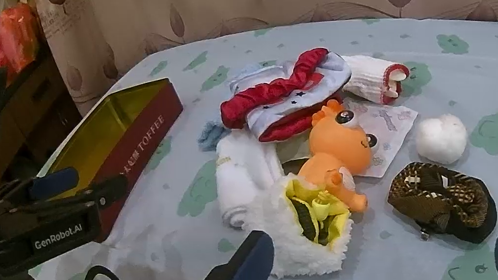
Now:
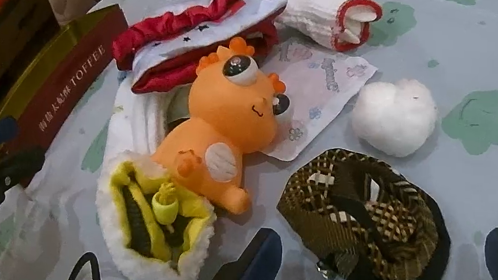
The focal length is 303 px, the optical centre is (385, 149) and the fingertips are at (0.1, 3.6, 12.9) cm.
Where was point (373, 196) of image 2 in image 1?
[445, 183]
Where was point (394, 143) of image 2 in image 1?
[448, 154]
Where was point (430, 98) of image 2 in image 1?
[461, 123]
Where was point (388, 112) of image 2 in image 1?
[441, 135]
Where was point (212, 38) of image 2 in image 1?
[311, 100]
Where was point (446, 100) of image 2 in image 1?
[468, 125]
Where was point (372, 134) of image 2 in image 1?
[433, 150]
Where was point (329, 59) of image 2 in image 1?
[382, 110]
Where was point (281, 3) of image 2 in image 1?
[348, 73]
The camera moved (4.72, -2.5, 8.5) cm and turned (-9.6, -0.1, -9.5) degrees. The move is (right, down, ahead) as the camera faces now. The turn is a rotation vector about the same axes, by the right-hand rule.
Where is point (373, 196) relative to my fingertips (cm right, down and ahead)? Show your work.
In image 1: (445, 183)
Lens distortion: small
Without the rotation = (445, 183) rotated by (9.6, 0.1, 9.5) degrees = (443, 142)
Shift in x = 443 - 373 = 70 px
Pixels from centre = 443 - 385 = 58 px
Depth = (focal length × move right - pixels from centre × move ahead) / shift = (303 × 4.72 - 58 × 8.5) / 70 = (1430.16 - 493) / 70 = 937.16 / 70 = 13.4 cm
Right of the camera = (x - centre x) × depth / focal length = (373 - 385) × 13.4 / 303 = -0.5 cm
Down from the camera = (y - centre y) × depth / focal length = (196 - 149) × 13.4 / 303 = 2.1 cm
Offset = (right, down, depth) - fingertips = (-0.5, 2.1, 13.4) - (0.1, 3.6, 12.9) = (-0.6, -1.5, 0.5) cm
Between the fingers? maybe
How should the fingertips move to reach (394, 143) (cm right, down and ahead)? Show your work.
In image 1: (448, 154)
Lens distortion: small
Without the rotation = (448, 154) rotated by (9.6, 0.1, 9.5) degrees = (452, 114)
Shift in x = 452 - 394 = 58 px
Pixels from centre = 452 - 385 = 67 px
Depth = (focal length × move right - pixels from centre × move ahead) / shift = (303 × 4.72 - 67 × 8.5) / 58 = (1430.16 - 569.5) / 58 = 860.66 / 58 = 14.8 cm
Right of the camera = (x - centre x) × depth / focal length = (394 - 385) × 14.8 / 303 = 0.4 cm
Down from the camera = (y - centre y) × depth / focal length = (143 - 149) × 14.8 / 303 = -0.3 cm
Offset = (right, down, depth) - fingertips = (0.4, -0.3, 14.8) - (0.1, 3.6, 12.9) = (0.3, -3.9, 1.9) cm
Between the fingers? no
